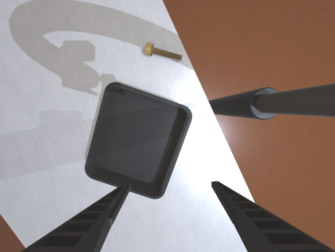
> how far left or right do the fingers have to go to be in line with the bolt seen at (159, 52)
2.8 centimetres left
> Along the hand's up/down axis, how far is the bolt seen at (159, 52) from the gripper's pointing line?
22.0 centimetres up
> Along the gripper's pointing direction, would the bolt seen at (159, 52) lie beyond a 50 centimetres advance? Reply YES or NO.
NO
